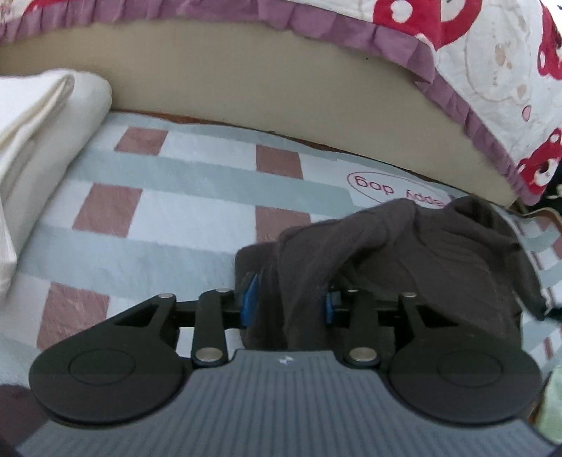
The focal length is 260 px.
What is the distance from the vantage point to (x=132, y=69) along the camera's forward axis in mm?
320

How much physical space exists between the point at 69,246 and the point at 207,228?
0.506ft

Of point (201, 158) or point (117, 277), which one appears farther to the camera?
point (201, 158)

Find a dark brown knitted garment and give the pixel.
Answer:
(404, 253)

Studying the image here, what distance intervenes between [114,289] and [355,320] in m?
0.213

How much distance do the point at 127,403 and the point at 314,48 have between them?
41.3 cm

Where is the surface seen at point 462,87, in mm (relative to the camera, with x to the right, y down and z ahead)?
(304, -235, 336)

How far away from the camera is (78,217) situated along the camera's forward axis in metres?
0.222

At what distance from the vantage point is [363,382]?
0.052 metres

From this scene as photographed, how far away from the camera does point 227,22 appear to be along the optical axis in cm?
28.5

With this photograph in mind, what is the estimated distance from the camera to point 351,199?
0.377 m

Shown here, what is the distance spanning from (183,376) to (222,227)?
0.230 m

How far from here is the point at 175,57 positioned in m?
0.318

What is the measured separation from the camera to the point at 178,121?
37.9 centimetres

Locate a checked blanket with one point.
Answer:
[176,211]

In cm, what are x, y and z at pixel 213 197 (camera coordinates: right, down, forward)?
(-8.5, -3.0, 30.0)

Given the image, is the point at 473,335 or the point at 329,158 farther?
the point at 329,158

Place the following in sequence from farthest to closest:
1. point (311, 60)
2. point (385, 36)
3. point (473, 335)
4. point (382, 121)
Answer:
point (382, 121), point (311, 60), point (385, 36), point (473, 335)

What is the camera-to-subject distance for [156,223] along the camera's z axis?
25.4cm

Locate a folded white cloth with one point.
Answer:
(39,141)
